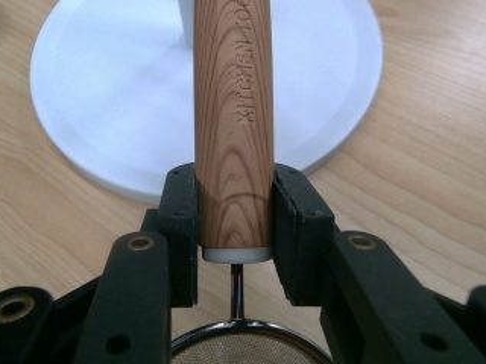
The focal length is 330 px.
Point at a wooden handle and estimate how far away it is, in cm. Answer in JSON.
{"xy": [233, 41], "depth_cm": 9.2}
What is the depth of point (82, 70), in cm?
19.6
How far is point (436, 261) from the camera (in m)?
0.147
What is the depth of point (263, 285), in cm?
14.7
